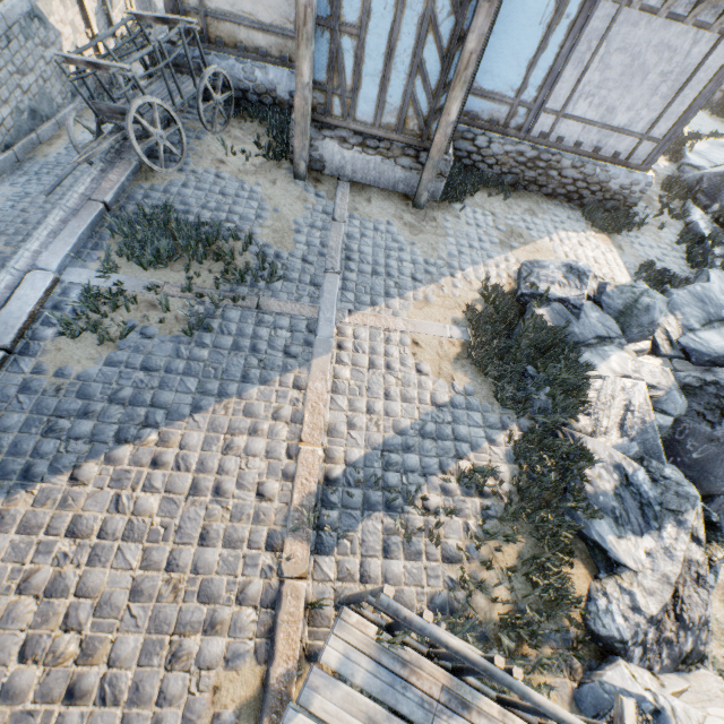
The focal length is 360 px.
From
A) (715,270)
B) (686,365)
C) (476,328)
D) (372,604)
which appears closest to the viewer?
(372,604)

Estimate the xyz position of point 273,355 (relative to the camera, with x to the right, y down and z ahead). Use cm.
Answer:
(-129, -9, 525)

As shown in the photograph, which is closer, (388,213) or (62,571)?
(62,571)

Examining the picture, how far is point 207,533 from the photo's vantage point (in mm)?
3906

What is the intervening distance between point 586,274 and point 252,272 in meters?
5.87

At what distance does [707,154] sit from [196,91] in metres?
15.3

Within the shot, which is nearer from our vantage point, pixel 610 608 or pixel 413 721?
pixel 413 721

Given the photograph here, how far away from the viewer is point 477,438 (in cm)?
511

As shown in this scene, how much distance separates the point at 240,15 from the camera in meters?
7.58

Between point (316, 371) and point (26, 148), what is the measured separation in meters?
11.9

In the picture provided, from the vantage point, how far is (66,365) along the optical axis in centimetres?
462

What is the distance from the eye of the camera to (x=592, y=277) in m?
6.59

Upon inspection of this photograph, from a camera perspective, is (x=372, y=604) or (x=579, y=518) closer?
(x=372, y=604)

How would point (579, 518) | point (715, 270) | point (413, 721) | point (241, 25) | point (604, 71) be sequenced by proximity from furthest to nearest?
1. point (715, 270)
2. point (241, 25)
3. point (604, 71)
4. point (579, 518)
5. point (413, 721)

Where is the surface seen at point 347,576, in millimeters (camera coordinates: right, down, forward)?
(-153, 2321, 3920)

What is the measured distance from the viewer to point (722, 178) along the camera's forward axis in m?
9.88

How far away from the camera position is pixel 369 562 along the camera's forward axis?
402 centimetres

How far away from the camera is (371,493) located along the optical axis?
175 inches

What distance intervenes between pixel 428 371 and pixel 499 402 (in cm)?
116

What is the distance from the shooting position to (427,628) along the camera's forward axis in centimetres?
227

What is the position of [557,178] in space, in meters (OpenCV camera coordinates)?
(4.73, -4.46, 8.77)

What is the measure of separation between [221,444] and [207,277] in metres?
2.83

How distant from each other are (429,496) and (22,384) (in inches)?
204
